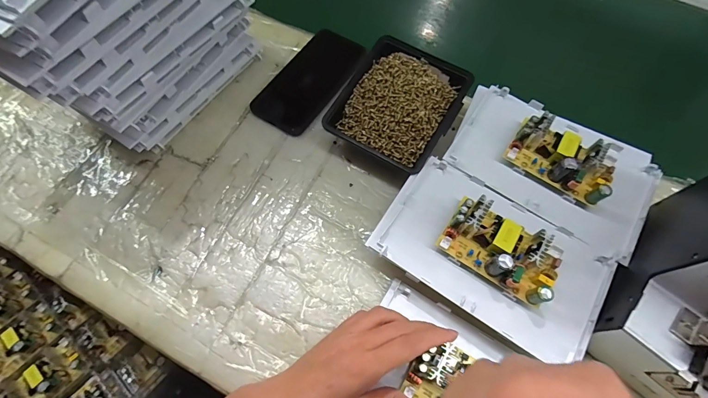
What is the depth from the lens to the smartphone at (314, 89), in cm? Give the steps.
Edge pixels: (344, 37), (270, 124)
Physical span across the line of sight ≈ 14.6 cm
Span in pixels = sqrt((344 - 270)^2 + (124 - 37)^2) = 114 px
Focal length ≈ 350 px
Depth = focal length * physical span / span in pixels = 350 * 14.6 / 114 = 44.8 cm
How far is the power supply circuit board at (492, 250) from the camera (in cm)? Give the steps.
Edge pixels: (443, 230), (554, 296)
Physical span across the line of sight ≈ 11.4 cm
Span in pixels = sqrt((554 - 443)^2 + (296 - 230)^2) = 129 px
Depth = focal length * physical span / span in pixels = 350 * 11.4 / 129 = 30.9 cm
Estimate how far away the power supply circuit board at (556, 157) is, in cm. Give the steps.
Edge pixels: (509, 143), (612, 192)
Physical span across the line of sight ≈ 11.6 cm
Span in pixels = sqrt((612 - 509)^2 + (192 - 143)^2) = 114 px
Depth = focal length * physical span / span in pixels = 350 * 11.6 / 114 = 35.6 cm
